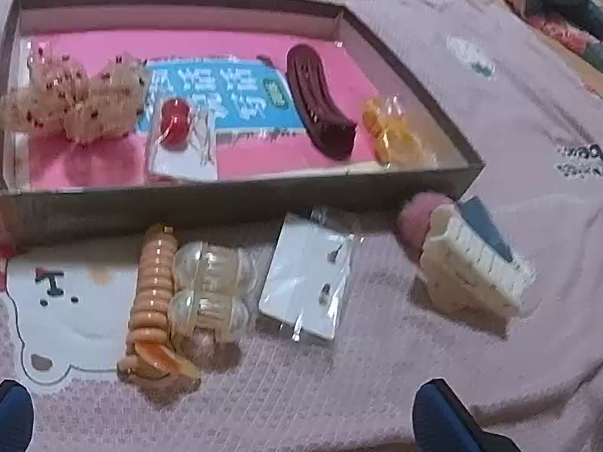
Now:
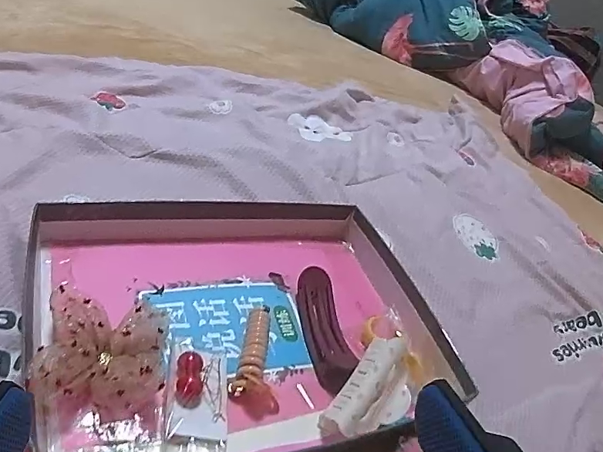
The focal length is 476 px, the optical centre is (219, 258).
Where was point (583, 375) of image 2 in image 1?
[589, 193]
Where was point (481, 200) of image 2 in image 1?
[476, 31]
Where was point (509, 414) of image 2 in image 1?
[517, 206]
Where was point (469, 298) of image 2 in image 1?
[467, 102]
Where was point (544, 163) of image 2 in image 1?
[540, 24]
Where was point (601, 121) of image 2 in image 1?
[599, 3]
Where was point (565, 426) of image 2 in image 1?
[577, 233]
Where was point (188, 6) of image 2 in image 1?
out of view
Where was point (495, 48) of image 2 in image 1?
out of view
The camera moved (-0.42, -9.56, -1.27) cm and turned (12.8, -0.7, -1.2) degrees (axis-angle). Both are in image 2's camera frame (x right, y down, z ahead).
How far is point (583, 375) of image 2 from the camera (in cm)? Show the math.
Match in image 1: (589, 193)
Lens distortion: too large to triangulate
Estimated depth ≈ 37.5 cm
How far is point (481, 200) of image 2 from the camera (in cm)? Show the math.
Match in image 1: (476, 31)
Lens distortion: too large to triangulate
Estimated depth ≈ 58.4 cm
